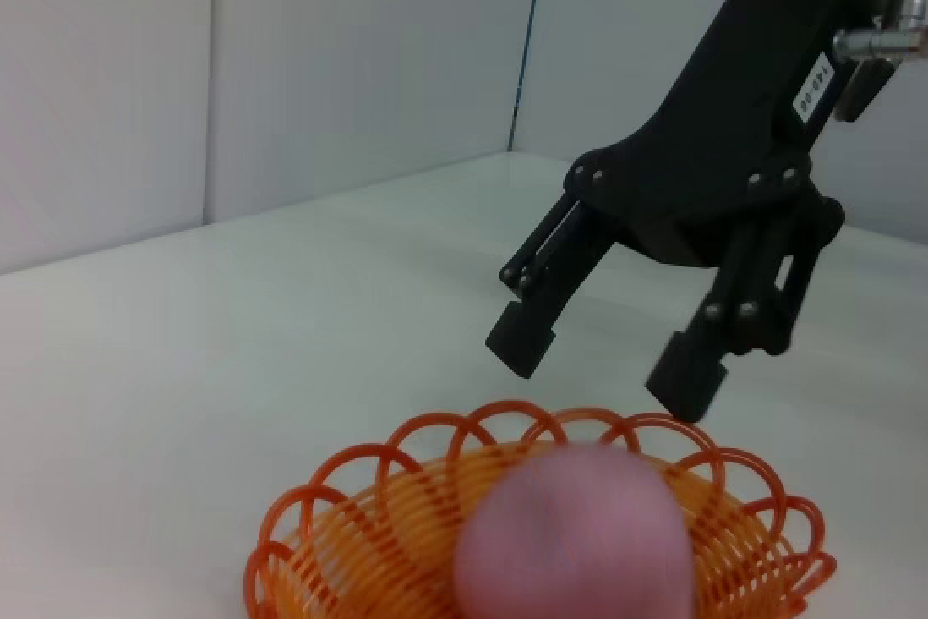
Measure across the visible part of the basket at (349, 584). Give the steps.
Actual size ≈ 14.8 cm
Edges: (249, 564), (834, 564)
Size in pixels = 834 - 249 = 585 px
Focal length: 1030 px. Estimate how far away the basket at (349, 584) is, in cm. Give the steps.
Distance = focal length × actual size / size in pixels = 1030 × 14.8 / 585 = 26.1 cm
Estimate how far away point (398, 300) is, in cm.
52.1
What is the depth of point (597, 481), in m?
0.263
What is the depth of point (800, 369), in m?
0.494
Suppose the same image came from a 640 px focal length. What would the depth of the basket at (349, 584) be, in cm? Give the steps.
Distance = focal length × actual size / size in pixels = 640 × 14.8 / 585 = 16.2 cm
